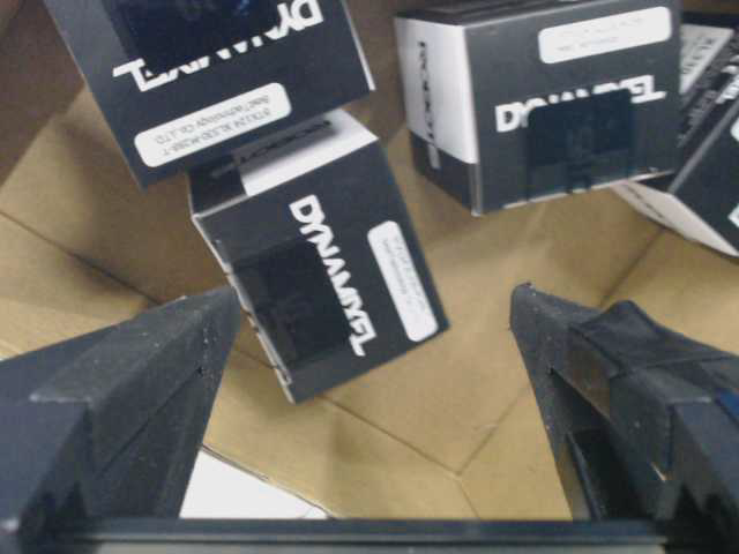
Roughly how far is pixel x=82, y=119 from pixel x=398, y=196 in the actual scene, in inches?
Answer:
3.7 inches
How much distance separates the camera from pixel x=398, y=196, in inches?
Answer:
7.3 inches
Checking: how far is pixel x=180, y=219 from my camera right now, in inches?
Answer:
9.0 inches
